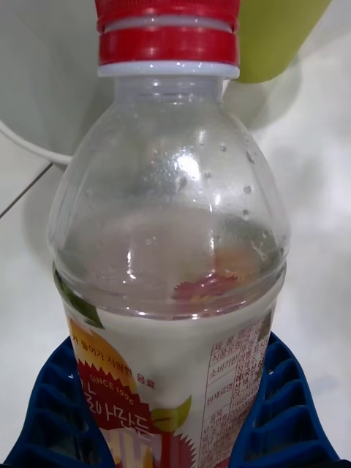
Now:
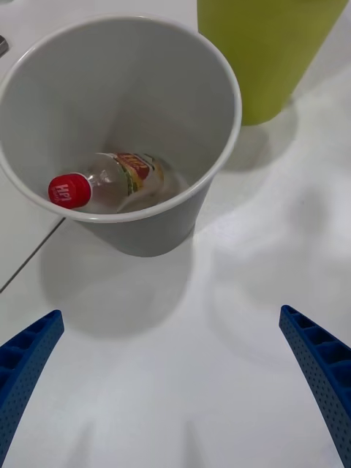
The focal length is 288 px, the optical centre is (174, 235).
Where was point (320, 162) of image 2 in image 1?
[317, 128]
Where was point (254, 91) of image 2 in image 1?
[257, 42]
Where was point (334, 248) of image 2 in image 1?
[318, 216]
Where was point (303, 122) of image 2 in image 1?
[306, 84]
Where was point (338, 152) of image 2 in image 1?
[336, 119]
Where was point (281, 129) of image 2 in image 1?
[282, 89]
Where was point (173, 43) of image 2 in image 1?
out of view
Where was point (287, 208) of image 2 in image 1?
[277, 173]
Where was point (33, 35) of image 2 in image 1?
out of view
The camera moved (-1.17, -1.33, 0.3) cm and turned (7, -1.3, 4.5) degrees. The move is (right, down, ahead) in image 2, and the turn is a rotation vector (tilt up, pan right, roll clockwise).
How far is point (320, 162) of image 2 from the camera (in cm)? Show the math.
Match in image 1: (317, 128)
Lens distortion: small
With the camera's turn undone = (317, 128) rotated by (-7, 1.3, -4.5) degrees = (312, 155)
Disparity in x = 312 - 320 = -8 px, too small to triangulate
Depth by eye ≈ 47.2 cm
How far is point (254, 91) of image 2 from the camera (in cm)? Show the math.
Match in image 1: (257, 42)
Lens distortion: small
With the camera's turn undone = (257, 42) rotated by (-7, 1.3, -4.5) degrees = (245, 83)
Disparity in x = 245 - 254 = -9 px, too small to triangulate
Depth by eye ≈ 40.4 cm
